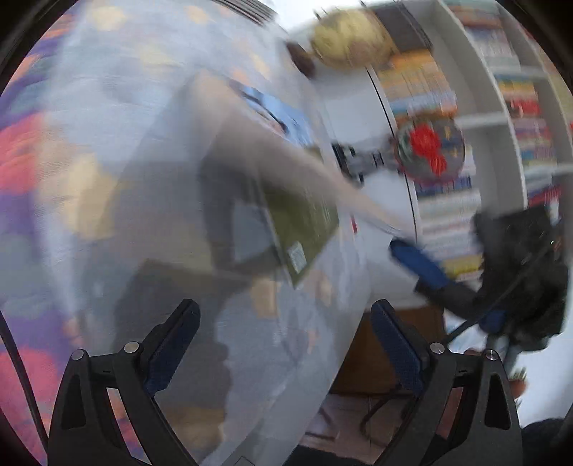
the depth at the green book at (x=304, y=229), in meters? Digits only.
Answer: 0.30
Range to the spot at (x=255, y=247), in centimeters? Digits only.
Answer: 22
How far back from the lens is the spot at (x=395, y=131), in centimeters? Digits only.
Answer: 49
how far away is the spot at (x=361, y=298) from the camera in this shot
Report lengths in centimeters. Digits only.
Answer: 54
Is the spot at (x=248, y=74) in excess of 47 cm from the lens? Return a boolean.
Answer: false
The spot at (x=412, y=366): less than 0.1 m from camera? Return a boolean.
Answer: true
